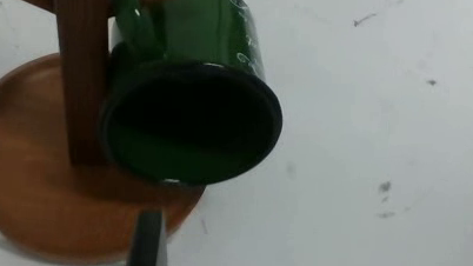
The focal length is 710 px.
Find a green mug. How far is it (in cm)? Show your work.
Position in the image: (191, 113)
Opposite edges: (109, 70), (266, 85)
Apparent size = √((266 - 109)² + (85 - 70)²) = 158 px
Actual size ≈ 7.6 cm
Distance from the camera = focal length × actual size / apparent size = 710 × 7.6 / 158 = 34.2 cm
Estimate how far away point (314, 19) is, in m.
0.529
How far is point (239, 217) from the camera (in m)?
0.421
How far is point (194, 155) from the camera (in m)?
0.361
